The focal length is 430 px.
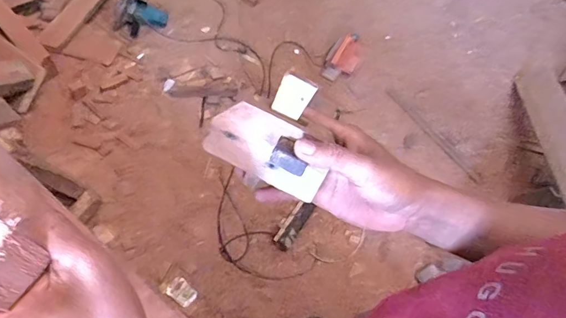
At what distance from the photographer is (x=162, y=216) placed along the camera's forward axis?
70.51 inches

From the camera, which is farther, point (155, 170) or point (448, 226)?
point (155, 170)

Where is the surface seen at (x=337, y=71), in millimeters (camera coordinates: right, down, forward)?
(264, -424, 2115)

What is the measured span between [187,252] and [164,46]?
1048mm

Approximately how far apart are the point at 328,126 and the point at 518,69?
2.55 m

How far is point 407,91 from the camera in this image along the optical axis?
2162 mm

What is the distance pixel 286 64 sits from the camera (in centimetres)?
209.7

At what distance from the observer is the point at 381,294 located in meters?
1.60

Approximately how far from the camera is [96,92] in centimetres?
192.0

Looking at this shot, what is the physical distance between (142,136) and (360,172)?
5.575ft

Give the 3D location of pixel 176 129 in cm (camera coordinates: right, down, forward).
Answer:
(-47.3, -13.0, 191.8)

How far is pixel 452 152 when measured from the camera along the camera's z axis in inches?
79.72

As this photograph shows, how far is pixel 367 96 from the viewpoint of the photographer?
2.12 metres

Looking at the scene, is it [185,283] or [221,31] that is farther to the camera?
[221,31]

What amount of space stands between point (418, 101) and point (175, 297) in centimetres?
143.6

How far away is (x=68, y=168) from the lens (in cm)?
168.9

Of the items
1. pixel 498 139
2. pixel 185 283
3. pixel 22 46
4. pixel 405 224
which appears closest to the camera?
pixel 405 224

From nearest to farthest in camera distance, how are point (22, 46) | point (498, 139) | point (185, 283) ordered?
point (185, 283) < point (22, 46) < point (498, 139)

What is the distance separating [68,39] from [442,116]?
75.84 inches

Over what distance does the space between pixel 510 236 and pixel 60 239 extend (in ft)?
1.19

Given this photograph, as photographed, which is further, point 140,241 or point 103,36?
point 103,36

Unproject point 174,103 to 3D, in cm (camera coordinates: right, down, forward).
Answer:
(-49.9, -25.5, 197.1)

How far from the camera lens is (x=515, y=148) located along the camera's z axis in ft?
6.82
